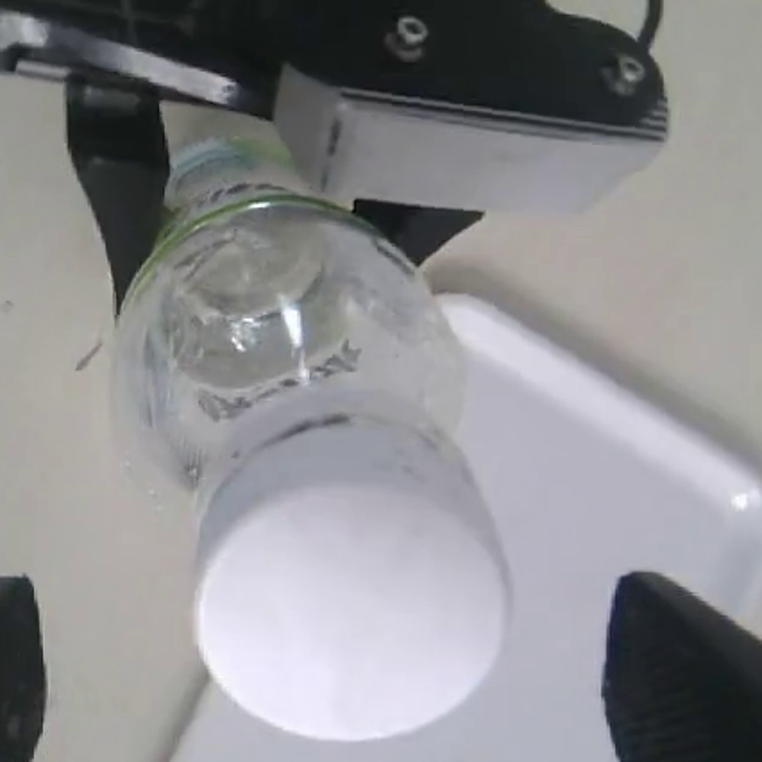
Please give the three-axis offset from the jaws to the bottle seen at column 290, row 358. 6 mm left, then 27 mm up, then 44 mm forward.
